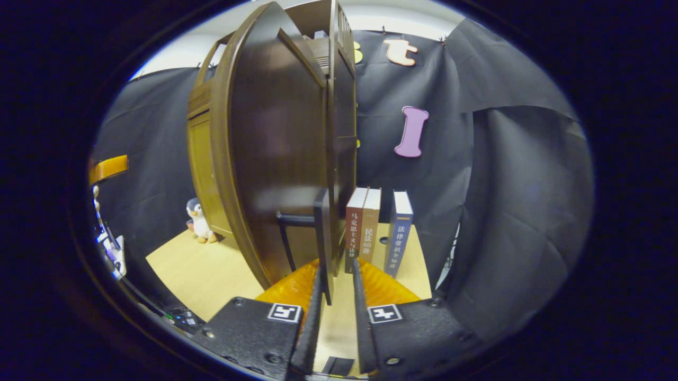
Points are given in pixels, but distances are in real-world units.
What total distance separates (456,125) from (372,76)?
0.532 metres

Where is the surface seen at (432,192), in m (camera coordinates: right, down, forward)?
(0.520, -0.011, 0.852)

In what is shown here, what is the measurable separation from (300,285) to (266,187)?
79 mm

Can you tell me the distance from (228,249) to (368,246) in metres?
0.603

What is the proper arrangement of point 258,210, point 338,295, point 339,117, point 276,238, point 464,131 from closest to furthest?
point 258,210 → point 276,238 → point 339,117 → point 338,295 → point 464,131

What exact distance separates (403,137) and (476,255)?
73.0 centimetres

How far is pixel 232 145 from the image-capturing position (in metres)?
0.070

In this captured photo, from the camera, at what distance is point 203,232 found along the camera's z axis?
1.963 ft

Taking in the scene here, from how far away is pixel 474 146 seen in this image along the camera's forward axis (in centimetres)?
61.2

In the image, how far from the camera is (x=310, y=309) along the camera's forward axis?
0.067 m

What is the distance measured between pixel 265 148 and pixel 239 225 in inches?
2.36

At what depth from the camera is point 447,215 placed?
2.784 feet

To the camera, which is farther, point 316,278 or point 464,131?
point 464,131

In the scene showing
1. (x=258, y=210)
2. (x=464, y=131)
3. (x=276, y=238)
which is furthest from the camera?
(x=464, y=131)

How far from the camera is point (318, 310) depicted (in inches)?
2.68

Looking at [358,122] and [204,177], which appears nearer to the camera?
[204,177]

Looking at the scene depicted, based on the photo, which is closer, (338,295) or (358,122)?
(338,295)

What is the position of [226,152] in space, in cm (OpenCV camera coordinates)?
(-5.6, -2.3, 6.7)

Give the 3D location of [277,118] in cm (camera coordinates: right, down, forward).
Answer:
(-5.0, -6.9, 11.5)

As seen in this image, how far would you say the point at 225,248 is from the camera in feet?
1.948

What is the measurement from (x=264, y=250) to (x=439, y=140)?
0.936 metres

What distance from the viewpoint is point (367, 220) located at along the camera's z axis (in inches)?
16.39

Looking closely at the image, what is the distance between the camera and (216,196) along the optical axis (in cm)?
46.9
